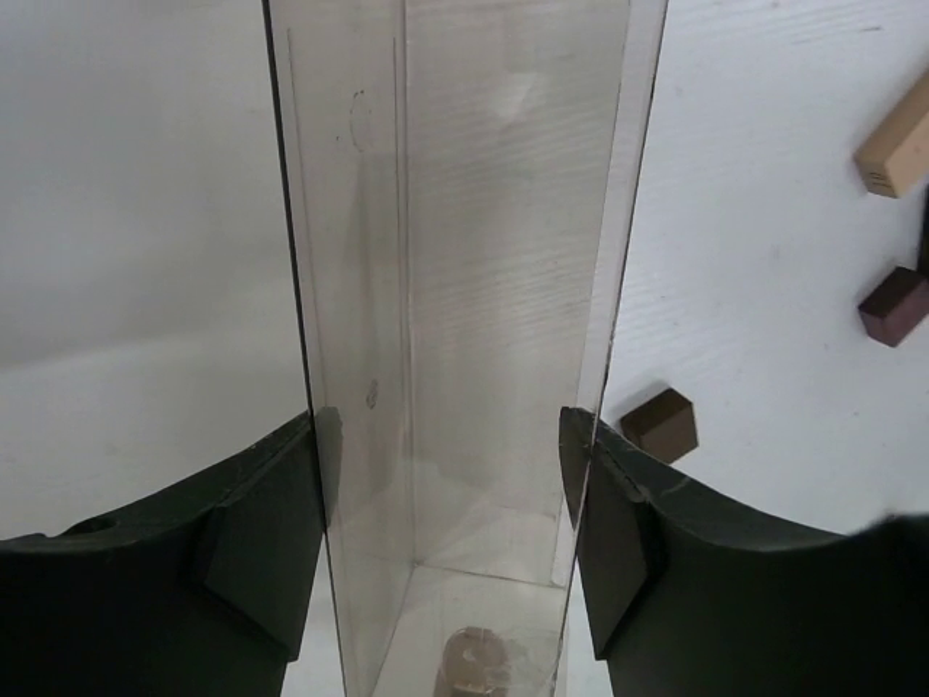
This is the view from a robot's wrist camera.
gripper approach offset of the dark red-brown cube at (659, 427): 0.053 meters.
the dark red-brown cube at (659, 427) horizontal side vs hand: Right.
